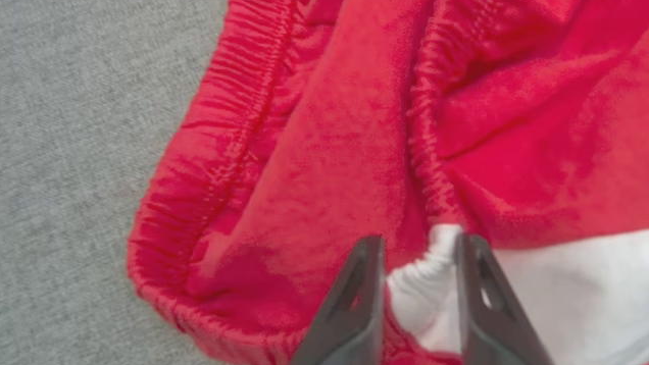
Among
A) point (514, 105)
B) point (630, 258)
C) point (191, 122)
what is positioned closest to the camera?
point (630, 258)

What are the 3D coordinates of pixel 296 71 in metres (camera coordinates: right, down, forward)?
(-0.007, -0.032, 0.149)

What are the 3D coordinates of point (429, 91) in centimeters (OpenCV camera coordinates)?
(2.5, -2.2, 11.7)

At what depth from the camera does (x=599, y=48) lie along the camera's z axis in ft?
0.413

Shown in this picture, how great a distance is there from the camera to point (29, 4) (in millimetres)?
171

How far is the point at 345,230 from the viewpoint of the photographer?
4.62 inches

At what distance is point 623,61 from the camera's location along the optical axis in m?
0.114

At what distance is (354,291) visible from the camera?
8.8 cm

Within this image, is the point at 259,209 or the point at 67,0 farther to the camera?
the point at 67,0

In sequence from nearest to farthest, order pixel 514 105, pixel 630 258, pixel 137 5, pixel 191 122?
1. pixel 630 258
2. pixel 514 105
3. pixel 191 122
4. pixel 137 5

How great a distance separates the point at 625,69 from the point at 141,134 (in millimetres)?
128

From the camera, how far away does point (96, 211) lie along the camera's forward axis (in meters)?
0.142

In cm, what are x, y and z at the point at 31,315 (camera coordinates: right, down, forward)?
(-7.3, 3.4, 13.4)

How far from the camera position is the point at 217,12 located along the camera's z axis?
6.37 inches

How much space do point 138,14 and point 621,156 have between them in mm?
144

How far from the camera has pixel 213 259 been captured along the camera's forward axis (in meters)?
0.126

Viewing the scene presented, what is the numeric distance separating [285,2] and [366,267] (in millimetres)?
95

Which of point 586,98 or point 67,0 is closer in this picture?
point 586,98

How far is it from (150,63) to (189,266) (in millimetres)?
63

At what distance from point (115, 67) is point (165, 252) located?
0.198 feet

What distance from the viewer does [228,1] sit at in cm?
15.7

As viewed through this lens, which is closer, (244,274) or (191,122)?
(244,274)
